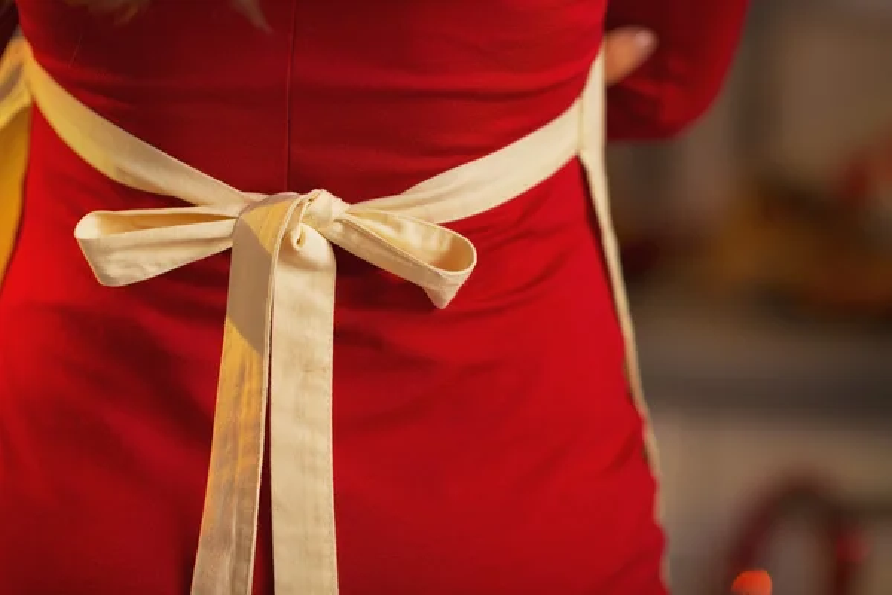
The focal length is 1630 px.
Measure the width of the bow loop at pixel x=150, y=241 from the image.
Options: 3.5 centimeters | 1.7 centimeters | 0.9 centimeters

3.5 centimeters

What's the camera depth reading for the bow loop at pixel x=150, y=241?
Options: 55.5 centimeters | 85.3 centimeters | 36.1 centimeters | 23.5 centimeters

85.3 centimeters

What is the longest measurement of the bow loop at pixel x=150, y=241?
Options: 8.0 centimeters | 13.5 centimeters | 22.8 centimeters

8.0 centimeters

